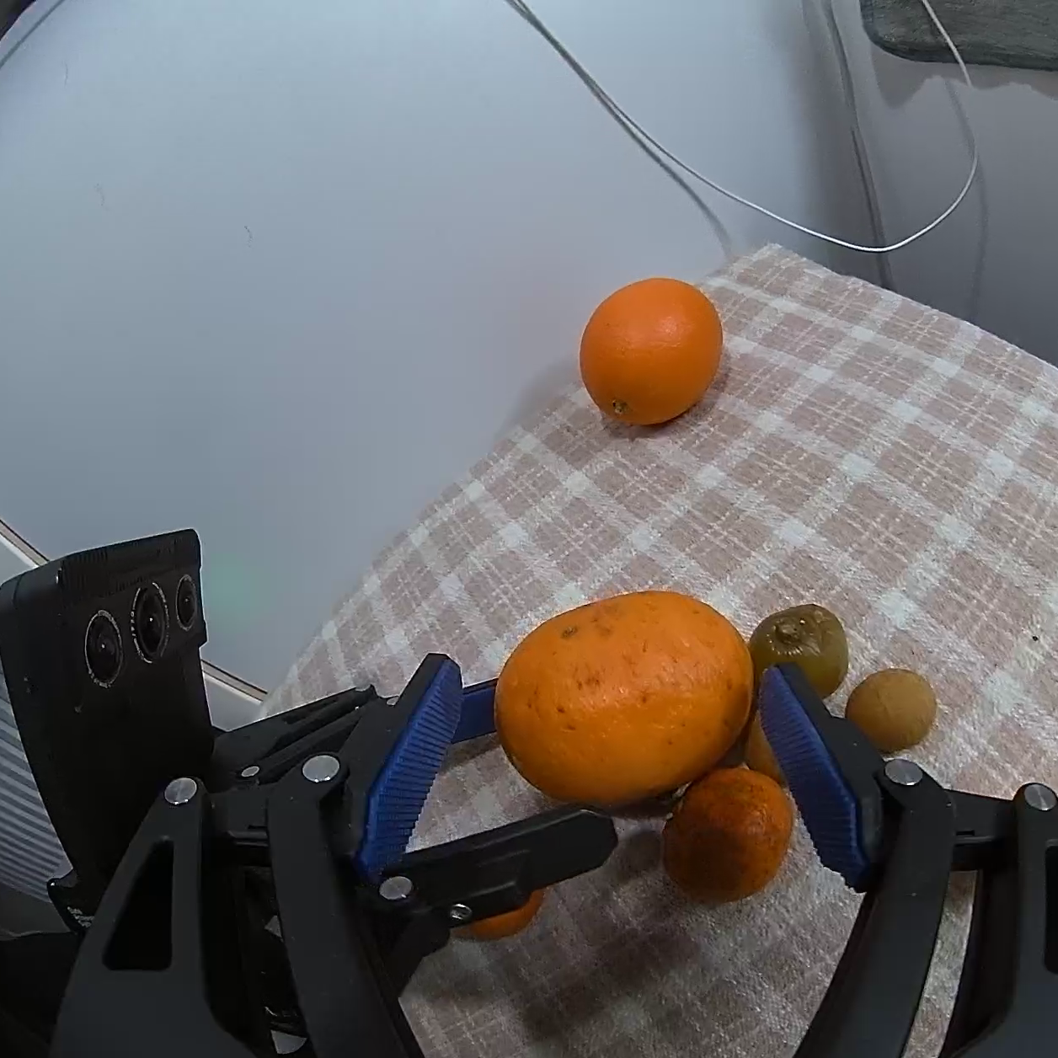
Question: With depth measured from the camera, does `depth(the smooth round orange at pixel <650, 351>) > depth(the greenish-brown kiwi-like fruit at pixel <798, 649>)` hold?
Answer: yes

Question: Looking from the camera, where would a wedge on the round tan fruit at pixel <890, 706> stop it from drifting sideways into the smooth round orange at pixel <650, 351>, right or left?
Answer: left

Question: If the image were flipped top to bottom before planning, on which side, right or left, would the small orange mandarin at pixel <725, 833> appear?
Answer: right

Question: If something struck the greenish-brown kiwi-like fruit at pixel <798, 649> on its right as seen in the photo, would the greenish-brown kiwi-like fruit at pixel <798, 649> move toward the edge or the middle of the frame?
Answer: the middle

